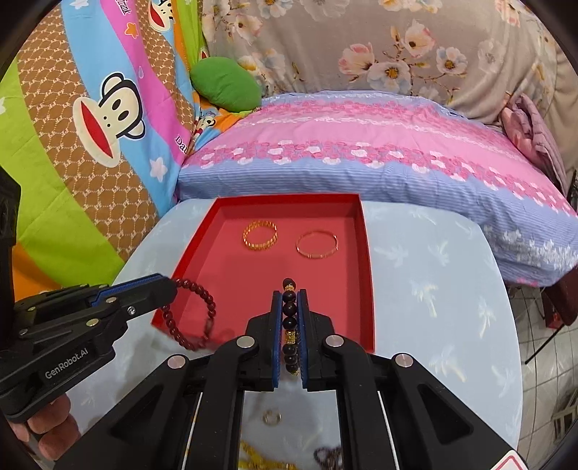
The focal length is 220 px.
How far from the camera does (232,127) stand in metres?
0.714

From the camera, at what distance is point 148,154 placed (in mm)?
408

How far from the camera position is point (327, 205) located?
0.349 metres

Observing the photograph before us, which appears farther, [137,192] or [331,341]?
[137,192]

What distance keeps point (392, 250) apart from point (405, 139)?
395 millimetres

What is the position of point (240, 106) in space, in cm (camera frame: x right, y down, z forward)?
(-20.1, -56.0, 77.9)

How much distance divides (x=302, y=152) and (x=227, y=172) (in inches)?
6.96

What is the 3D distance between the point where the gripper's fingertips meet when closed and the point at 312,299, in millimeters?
144

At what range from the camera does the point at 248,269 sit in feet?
1.029

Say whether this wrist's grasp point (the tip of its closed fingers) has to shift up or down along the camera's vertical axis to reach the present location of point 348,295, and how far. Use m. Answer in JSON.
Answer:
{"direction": "down", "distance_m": 0.027}

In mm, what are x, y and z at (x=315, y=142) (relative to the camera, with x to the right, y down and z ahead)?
(64, -248, 512)

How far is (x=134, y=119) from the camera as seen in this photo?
347 millimetres

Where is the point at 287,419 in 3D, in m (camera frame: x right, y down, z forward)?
(-0.003, 0.174, 0.172)

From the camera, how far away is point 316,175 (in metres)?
0.422

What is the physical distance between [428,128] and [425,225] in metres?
0.491

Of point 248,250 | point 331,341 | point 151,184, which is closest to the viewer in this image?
point 331,341

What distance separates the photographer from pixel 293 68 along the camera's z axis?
0.856 metres

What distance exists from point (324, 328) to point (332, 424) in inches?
6.31

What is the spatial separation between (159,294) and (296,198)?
26.6 cm

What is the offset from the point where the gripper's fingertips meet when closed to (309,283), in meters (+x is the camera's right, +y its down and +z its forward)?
(0.024, 0.014, 0.154)

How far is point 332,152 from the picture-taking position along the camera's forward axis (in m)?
0.468

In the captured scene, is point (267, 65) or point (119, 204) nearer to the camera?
point (119, 204)

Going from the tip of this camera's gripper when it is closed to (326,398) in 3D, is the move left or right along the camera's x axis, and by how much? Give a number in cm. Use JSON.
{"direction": "right", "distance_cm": 3.5}

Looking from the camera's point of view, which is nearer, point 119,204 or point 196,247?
point 196,247

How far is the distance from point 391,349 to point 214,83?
0.965m

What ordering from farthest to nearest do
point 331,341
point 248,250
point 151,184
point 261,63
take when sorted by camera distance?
point 261,63 → point 151,184 → point 248,250 → point 331,341

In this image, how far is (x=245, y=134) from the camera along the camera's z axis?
62.3 cm
